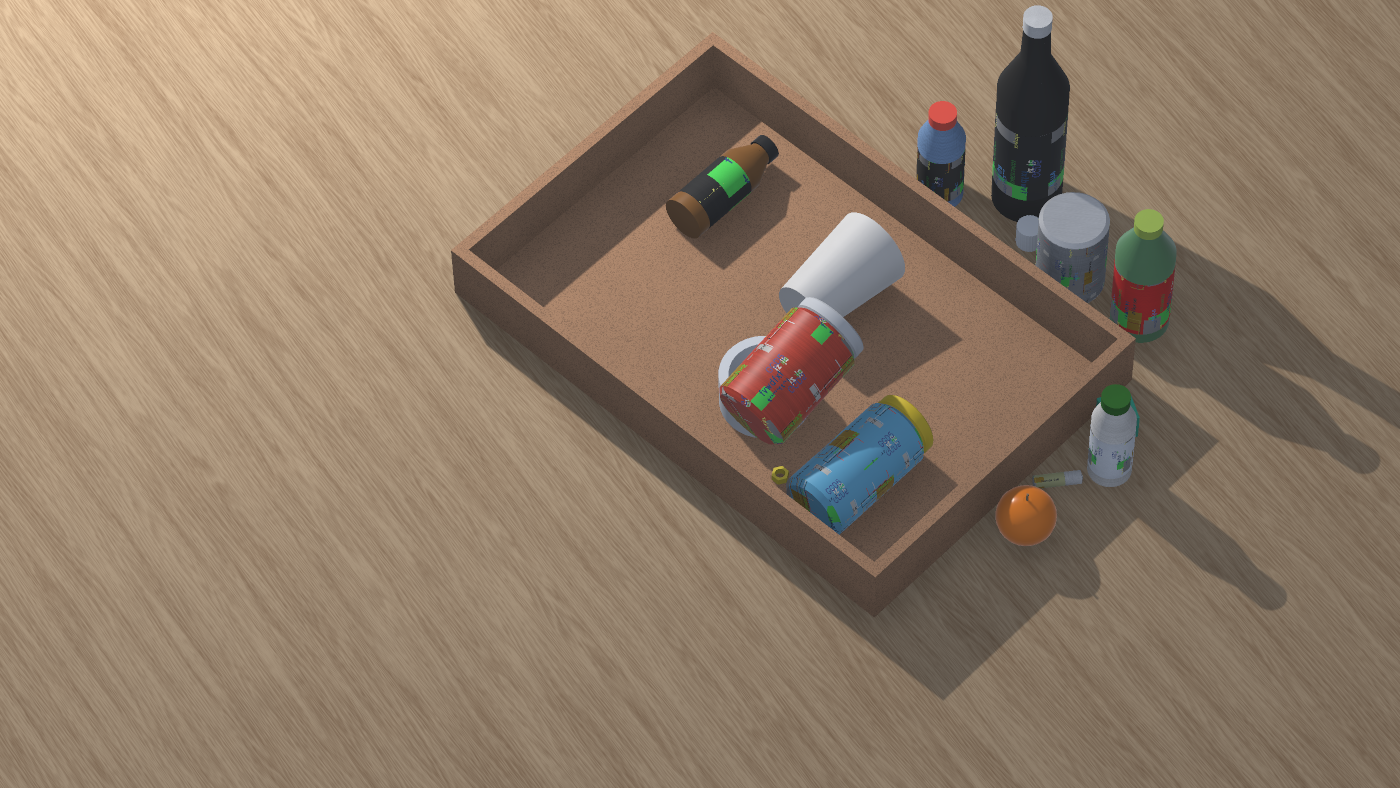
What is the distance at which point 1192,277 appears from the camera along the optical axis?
5.290m

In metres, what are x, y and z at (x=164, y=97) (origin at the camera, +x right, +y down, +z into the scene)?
(-0.584, -0.324, 5.451)

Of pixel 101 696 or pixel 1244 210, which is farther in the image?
pixel 1244 210

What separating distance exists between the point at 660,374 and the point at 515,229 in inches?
8.89

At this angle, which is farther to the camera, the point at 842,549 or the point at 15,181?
the point at 15,181

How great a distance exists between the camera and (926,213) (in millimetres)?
5279

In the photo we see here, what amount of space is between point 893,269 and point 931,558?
33.6 centimetres

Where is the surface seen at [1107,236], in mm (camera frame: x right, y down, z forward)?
(425, -164, 5204)

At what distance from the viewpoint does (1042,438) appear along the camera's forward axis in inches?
201.49

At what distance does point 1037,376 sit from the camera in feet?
17.113

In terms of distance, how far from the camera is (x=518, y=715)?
499.2 centimetres

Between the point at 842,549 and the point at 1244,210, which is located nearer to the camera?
the point at 842,549

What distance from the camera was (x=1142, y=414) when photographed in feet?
17.028

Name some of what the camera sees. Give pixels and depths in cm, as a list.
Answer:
- bottle (1112, 438): 506.7 cm
- jar (791, 371): 506.1 cm

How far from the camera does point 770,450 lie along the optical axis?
516.8 cm

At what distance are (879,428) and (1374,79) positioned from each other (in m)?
0.755

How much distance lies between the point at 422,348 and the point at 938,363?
542 millimetres

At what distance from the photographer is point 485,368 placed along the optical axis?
17.180 ft
